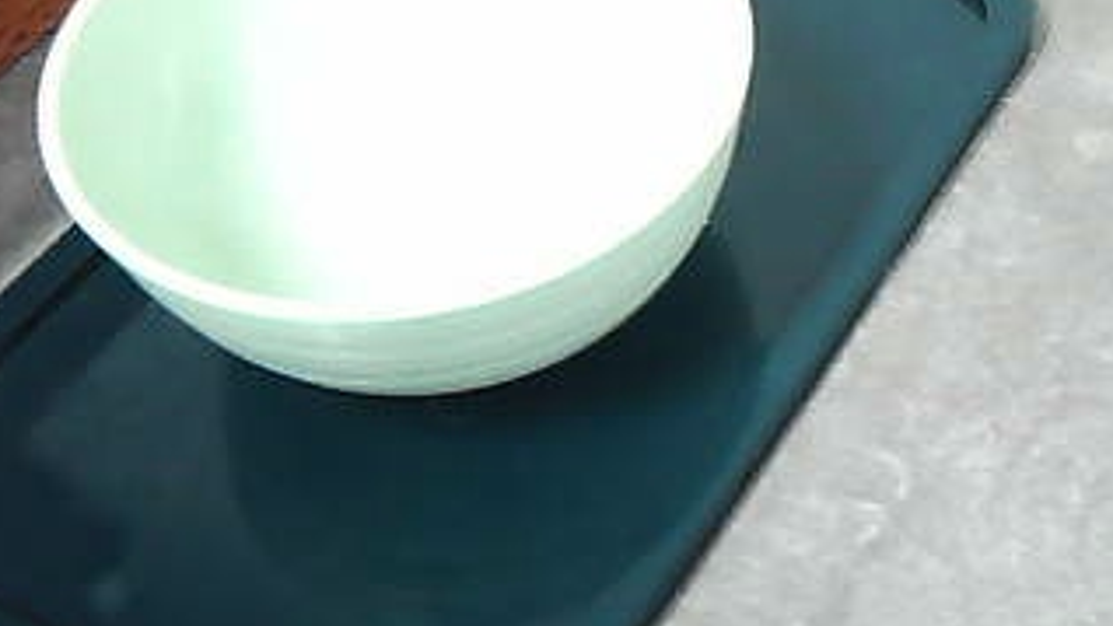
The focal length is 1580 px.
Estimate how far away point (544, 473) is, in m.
0.318
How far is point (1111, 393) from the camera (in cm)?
33.2
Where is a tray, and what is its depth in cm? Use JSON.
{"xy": [351, 613], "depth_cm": 30.1}
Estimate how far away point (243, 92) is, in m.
0.335
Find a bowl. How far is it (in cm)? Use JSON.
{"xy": [397, 106], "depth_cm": 35.0}
